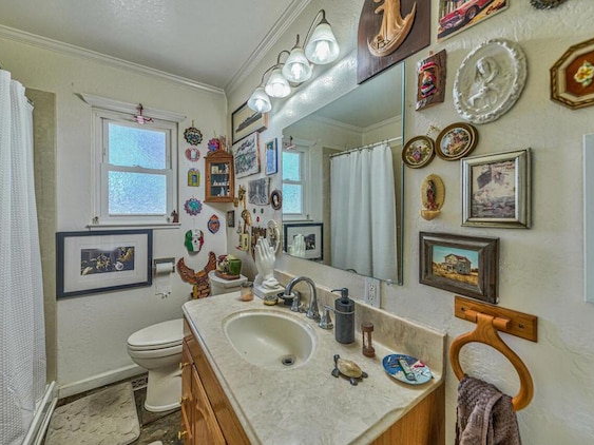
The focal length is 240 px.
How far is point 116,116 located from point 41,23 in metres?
0.57

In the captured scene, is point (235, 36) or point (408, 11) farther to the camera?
point (235, 36)

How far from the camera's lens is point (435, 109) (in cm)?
76

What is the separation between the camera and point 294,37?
137 cm

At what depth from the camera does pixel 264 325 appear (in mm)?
1192

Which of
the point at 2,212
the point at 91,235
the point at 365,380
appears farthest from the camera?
the point at 91,235

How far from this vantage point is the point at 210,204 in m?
2.23

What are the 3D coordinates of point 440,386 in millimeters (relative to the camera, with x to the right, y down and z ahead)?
(422, 481, 715)

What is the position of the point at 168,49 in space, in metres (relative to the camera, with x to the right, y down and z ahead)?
(-0.88, -1.19, 1.69)

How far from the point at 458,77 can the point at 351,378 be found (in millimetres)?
912

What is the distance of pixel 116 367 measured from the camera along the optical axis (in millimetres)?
1881

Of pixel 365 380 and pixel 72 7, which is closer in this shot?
pixel 365 380

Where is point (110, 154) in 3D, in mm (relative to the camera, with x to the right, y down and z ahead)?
(-1405, -513, 1859)

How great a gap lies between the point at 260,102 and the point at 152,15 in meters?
0.75

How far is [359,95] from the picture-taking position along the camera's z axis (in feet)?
3.28

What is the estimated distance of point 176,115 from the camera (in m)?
2.05

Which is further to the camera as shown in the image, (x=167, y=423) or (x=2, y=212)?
(x=167, y=423)

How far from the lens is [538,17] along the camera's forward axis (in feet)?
1.85

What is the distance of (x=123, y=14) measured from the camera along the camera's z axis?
4.58ft

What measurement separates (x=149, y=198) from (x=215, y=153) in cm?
66

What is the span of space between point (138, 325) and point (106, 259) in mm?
579

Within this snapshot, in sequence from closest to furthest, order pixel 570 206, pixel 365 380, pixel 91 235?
1. pixel 570 206
2. pixel 365 380
3. pixel 91 235

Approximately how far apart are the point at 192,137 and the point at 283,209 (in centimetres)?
123
